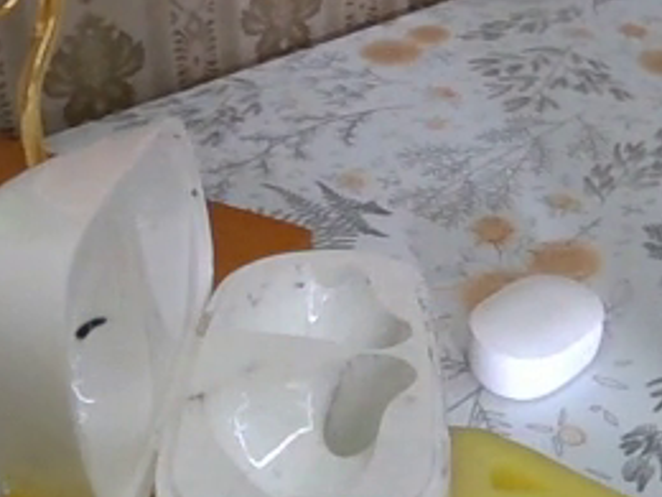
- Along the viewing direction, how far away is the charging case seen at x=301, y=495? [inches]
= 2.6
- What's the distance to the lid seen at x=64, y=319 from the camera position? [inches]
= 2.4
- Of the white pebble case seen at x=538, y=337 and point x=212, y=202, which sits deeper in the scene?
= point x=212, y=202
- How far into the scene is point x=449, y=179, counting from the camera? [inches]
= 20.7
